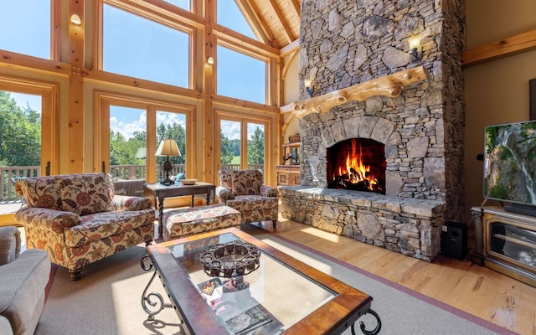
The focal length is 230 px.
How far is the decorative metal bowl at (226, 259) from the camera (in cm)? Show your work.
Endpoints: (202, 266), (261, 253)
Real span ≈ 37.7 cm
Apparent span = √((261 − 202)² + (266 − 253)²) = 60 px
Depth = focal length × real span ÷ apparent span = 230 × 37.7 ÷ 60 = 144.5 cm
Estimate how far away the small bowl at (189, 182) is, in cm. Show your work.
Endpoints: (180, 181), (197, 181)
Real span ≈ 26.8 cm
Apparent span = 197 − 180 = 17 px
Depth = focal length × real span ÷ apparent span = 230 × 26.8 ÷ 17 = 362.6 cm
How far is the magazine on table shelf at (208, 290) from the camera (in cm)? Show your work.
Endpoints: (204, 281), (215, 306)
Real span ≈ 15.1 cm
Apparent span = √((215 − 204)² + (306 − 281)²) = 27 px
Depth = focal length × real span ÷ apparent span = 230 × 15.1 ÷ 27 = 128.6 cm
